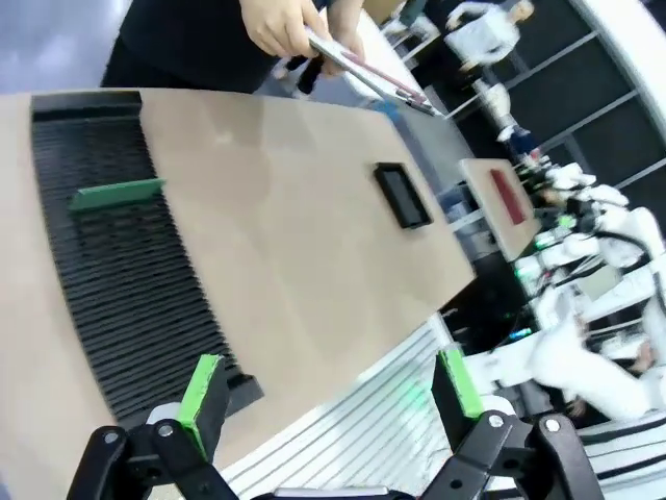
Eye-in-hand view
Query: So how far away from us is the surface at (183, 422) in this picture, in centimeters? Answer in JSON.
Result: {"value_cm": 10}
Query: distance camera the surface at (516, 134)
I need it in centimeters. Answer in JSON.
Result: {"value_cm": 372}
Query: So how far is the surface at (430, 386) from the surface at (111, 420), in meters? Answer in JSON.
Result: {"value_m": 0.82}
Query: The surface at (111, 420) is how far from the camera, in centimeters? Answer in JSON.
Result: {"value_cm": 33}
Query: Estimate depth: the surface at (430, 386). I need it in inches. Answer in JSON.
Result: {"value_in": 38}
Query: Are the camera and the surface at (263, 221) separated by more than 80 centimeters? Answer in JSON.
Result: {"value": false}
